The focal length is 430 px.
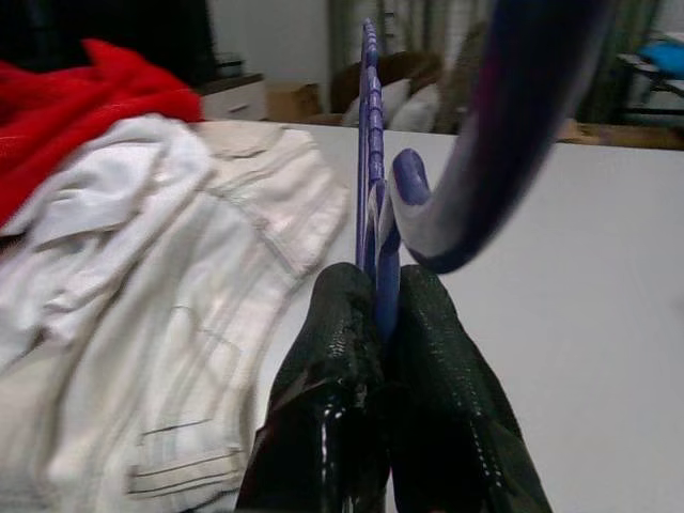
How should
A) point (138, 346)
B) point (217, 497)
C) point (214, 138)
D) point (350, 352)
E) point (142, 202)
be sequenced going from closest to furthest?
point (350, 352)
point (217, 497)
point (138, 346)
point (142, 202)
point (214, 138)

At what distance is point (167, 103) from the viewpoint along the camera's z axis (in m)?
0.39

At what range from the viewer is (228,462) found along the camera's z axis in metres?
0.19

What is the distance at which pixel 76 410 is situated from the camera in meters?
0.22

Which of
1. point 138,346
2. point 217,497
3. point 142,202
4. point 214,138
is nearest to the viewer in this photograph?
point 217,497

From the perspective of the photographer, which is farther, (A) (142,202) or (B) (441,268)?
(A) (142,202)

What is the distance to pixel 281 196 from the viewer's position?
1.235 ft

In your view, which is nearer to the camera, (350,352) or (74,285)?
(350,352)

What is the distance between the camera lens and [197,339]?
0.839 ft

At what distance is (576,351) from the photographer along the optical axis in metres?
0.28

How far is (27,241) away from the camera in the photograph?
11.35 inches

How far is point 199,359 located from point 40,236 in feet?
0.47

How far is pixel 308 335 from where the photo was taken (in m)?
0.07

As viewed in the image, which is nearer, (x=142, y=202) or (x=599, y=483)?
(x=599, y=483)

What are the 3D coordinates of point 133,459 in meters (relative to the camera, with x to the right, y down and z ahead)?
(-0.095, 0.096, 0.200)

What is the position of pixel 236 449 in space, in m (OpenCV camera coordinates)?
(-0.045, 0.088, 0.192)

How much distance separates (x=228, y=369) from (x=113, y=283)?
0.292 ft

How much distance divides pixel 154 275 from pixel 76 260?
2.10 inches

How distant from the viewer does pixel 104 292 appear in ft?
0.85

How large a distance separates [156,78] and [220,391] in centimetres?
34.1

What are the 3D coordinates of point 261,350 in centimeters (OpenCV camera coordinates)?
(-5.2, 6.5, 28.8)

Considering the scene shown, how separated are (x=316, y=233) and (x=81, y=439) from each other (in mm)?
236

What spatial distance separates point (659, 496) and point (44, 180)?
1.284ft
